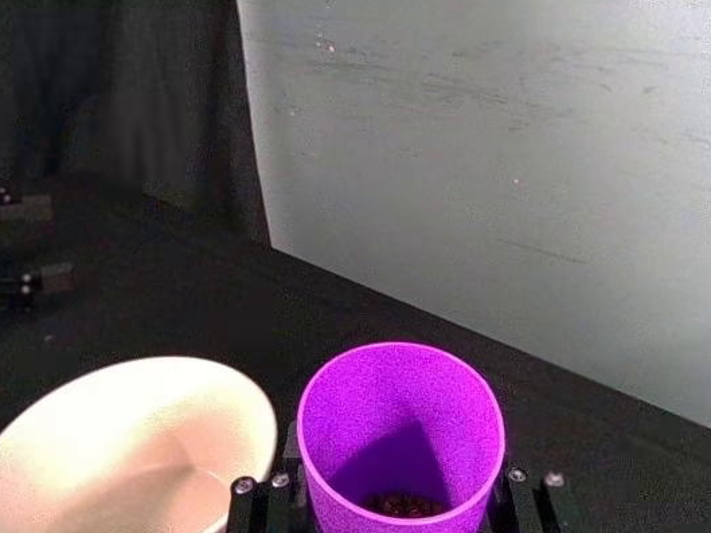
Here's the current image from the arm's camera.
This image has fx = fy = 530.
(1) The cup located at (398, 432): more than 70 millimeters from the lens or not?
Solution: yes
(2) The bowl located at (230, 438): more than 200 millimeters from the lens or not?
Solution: yes
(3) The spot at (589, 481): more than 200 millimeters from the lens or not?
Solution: yes
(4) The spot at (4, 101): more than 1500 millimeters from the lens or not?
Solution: no
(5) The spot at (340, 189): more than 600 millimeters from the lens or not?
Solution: yes
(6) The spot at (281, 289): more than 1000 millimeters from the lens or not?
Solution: no
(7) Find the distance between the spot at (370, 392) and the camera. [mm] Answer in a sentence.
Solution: From the lens, the spot at (370, 392) is about 164 millimeters away.
